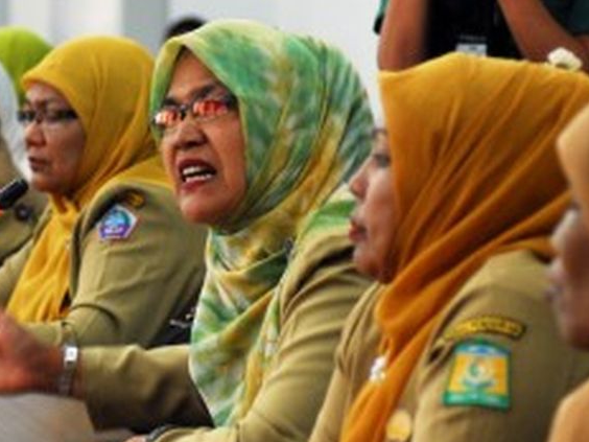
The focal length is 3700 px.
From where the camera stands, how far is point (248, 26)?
17.0 feet

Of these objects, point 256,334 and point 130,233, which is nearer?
point 256,334

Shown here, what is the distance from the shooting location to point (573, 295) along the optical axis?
9.69ft

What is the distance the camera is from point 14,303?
701 centimetres

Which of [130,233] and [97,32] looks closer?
[130,233]

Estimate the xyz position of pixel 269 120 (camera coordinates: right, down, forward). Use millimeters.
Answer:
(-34, -137, 5065)

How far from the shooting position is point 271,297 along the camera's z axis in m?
4.95

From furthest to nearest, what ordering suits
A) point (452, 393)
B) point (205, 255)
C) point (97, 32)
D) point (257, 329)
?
1. point (97, 32)
2. point (205, 255)
3. point (257, 329)
4. point (452, 393)

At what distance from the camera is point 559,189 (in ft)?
12.3

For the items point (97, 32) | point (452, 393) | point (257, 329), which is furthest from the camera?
point (97, 32)

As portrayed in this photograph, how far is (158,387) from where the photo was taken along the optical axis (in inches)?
212

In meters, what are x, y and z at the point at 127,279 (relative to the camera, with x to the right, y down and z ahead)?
(-0.28, 0.10, 6.15)

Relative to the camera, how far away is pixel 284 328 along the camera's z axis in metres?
4.56

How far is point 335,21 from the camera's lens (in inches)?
362

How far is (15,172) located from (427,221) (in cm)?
471

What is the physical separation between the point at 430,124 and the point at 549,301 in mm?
666

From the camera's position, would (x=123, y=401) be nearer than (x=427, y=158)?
No

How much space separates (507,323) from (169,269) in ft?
8.83

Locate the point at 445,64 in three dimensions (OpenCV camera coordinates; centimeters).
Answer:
(16, -16, 382)

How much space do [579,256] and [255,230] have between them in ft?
7.08

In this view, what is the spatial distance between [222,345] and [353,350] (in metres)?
1.01

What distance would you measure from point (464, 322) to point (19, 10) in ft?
35.0

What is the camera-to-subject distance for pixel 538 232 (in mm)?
3731
